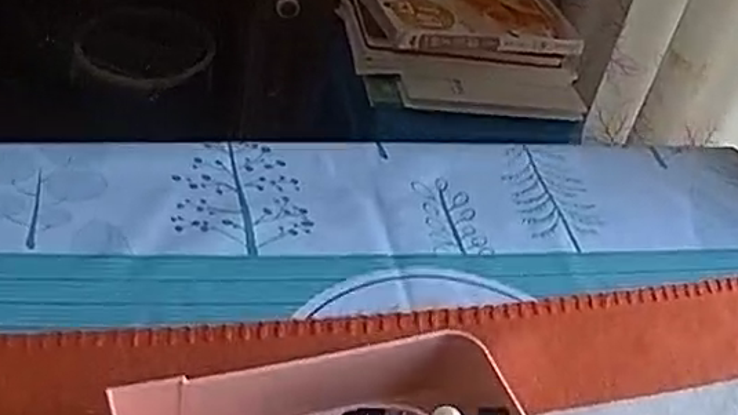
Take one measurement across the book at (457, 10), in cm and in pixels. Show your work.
Real size ≈ 26.0 cm
Endpoints: (356, 2), (566, 20)
Size in the image = √((566 - 356)² + (20 - 2)²) = 211 px
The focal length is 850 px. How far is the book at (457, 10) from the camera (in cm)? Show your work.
Distance from the camera = focal length × real size / size in the image = 850 × 26.0 / 211 = 104.7 cm
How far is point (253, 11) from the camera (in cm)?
120.4
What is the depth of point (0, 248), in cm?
43.1
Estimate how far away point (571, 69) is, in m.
1.026
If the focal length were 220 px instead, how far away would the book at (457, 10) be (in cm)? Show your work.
Distance from the camera = focal length × real size / size in the image = 220 × 26.0 / 211 = 27.1 cm
